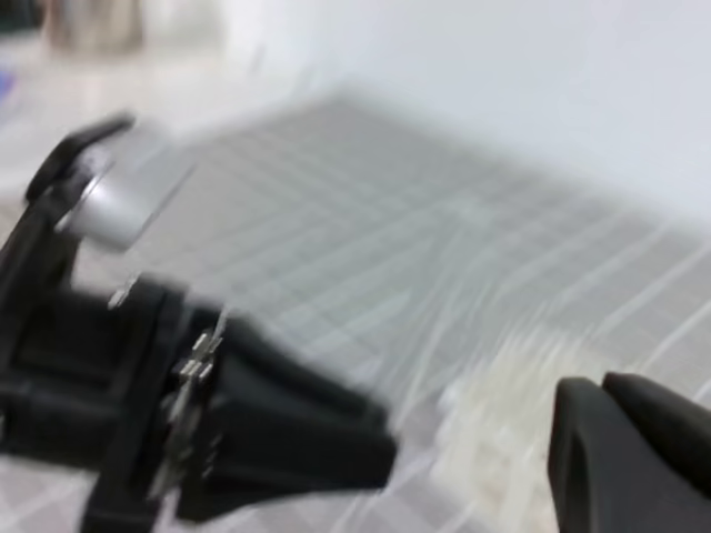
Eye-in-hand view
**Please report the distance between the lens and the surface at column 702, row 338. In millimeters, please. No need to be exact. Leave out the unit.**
582

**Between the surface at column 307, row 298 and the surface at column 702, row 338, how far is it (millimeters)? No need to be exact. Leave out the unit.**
344

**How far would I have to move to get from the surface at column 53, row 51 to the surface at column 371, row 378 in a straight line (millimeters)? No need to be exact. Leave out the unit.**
976

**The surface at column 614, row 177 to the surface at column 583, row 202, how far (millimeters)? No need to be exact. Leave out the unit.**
47

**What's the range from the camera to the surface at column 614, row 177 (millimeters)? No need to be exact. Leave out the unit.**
786

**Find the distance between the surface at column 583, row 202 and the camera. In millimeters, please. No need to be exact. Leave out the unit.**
784

